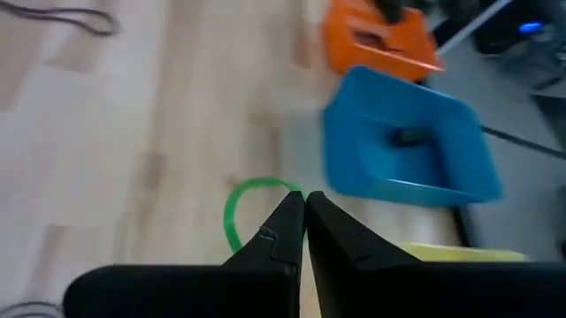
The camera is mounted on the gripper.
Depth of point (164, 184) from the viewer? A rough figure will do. 23 centimeters
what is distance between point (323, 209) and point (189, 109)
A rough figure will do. 22 centimeters
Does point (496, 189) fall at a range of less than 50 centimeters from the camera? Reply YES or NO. YES
